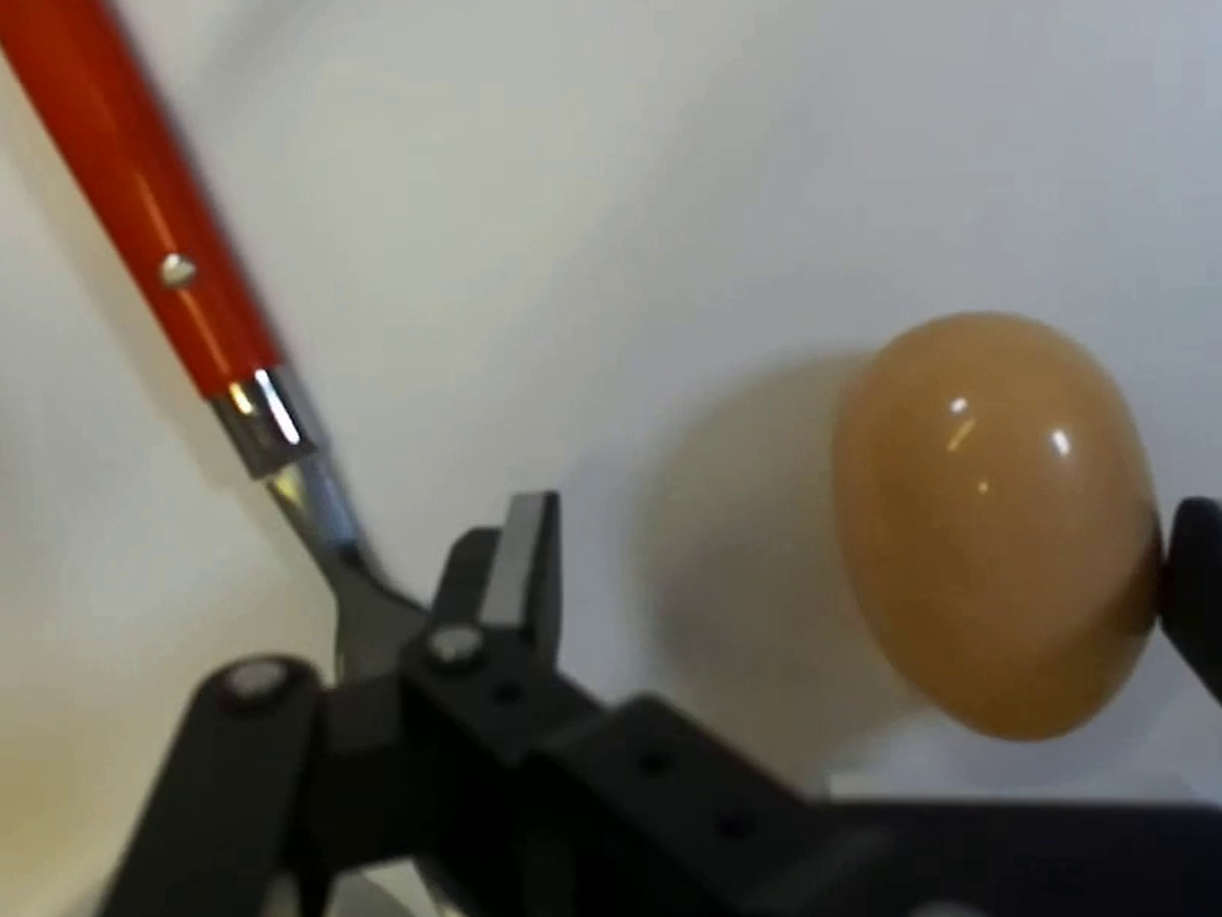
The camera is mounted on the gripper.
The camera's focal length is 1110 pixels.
Query: A crop window starts centred on the image; to move it farther from the tan egg @ (988,457), should it slide left or right? Return JSON.
Result: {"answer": "left"}
Query: Looking at a transparency of this image from its reverse side, is the tan egg @ (988,457) to the right or left? Return JSON.
Result: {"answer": "left"}
